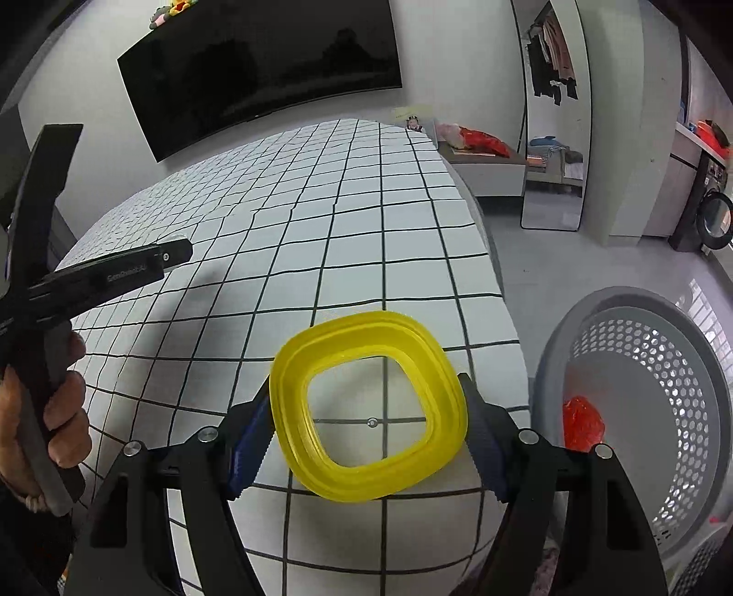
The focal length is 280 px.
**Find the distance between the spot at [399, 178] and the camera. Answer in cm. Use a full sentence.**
The z-distance from the camera to the spot at [399, 178] is 29.1 centimetres.

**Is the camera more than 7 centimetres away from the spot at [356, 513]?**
Yes

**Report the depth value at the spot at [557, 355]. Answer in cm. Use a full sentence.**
The camera is separated from the spot at [557, 355] by 16.3 centimetres.

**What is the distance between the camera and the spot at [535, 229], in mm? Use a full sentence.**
The spot at [535, 229] appears at a camera distance of 1320 millimetres.

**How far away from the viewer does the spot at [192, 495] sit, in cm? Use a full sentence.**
The spot at [192, 495] appears at a camera distance of 4.6 centimetres.

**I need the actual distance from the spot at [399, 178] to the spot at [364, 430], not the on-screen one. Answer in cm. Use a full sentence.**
A straight line from the spot at [399, 178] to the spot at [364, 430] would be 26.6 centimetres long.

